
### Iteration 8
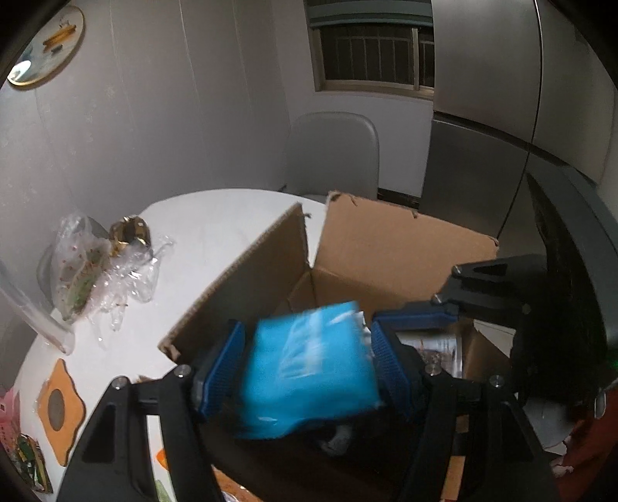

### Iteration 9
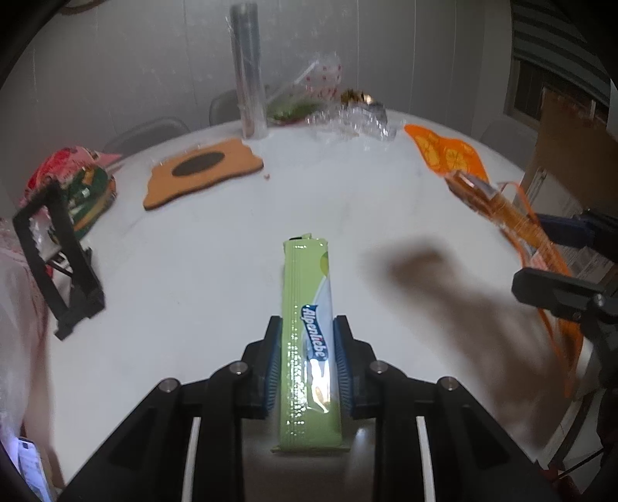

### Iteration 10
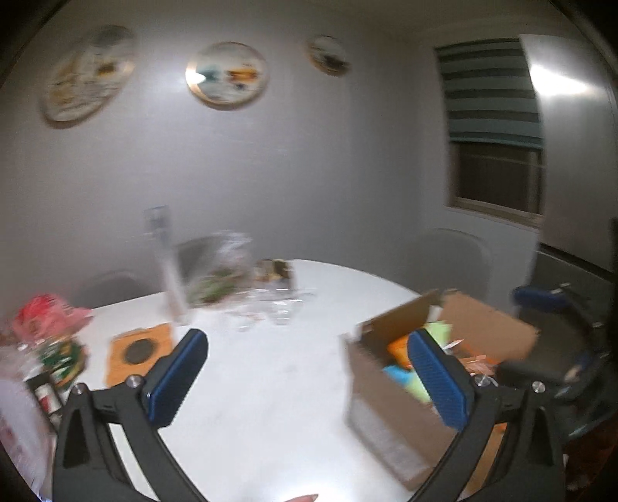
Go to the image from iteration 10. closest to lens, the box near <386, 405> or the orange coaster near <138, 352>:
The box.
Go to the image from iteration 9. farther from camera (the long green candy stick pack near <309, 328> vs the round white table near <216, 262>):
The round white table.
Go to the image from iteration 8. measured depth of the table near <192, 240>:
45.4 centimetres.
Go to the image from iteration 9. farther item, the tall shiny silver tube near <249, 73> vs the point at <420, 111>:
The point at <420, 111>.
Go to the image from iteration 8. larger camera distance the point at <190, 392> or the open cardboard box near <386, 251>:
The open cardboard box near <386, 251>.
